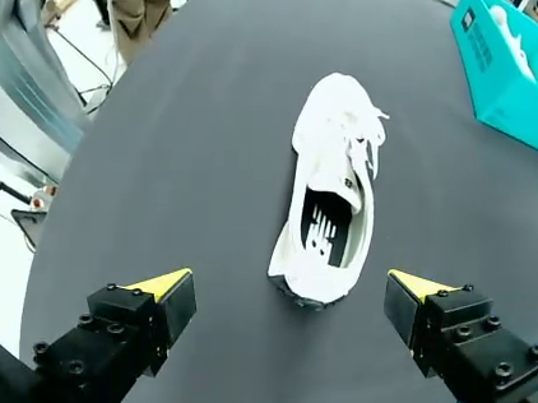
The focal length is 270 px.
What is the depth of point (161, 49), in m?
0.43
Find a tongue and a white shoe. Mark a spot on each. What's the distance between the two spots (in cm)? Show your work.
Tongue: pixel (335, 176), depth ≈ 24.0 cm
White shoe: pixel (324, 242), depth ≈ 26.9 cm
Gap in the image plane ≈ 6.8 cm
Depth gap = 26.9 − 24.0 = 2.9 cm
Straight-line distance = √(gap in the image plane² + depth gap²) = √(6.8² + 2.9²) = 7.4 cm
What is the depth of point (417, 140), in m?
0.37
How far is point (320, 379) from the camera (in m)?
0.23
